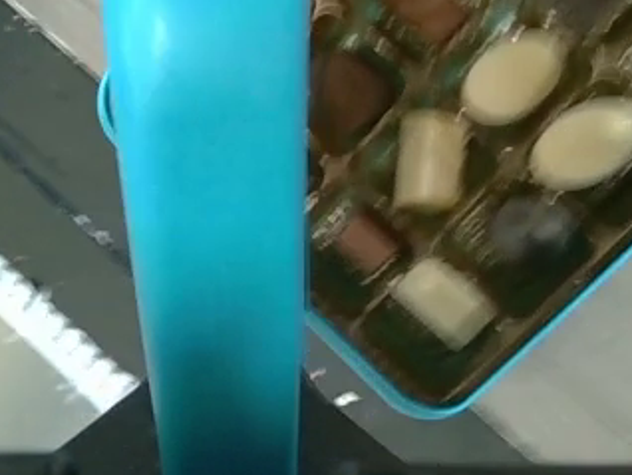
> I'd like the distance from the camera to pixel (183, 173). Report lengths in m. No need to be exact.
0.05m, roughly.
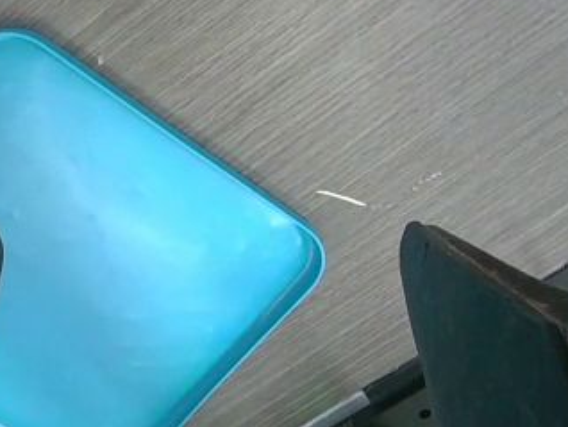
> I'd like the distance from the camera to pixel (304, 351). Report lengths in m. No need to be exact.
0.36m, roughly.
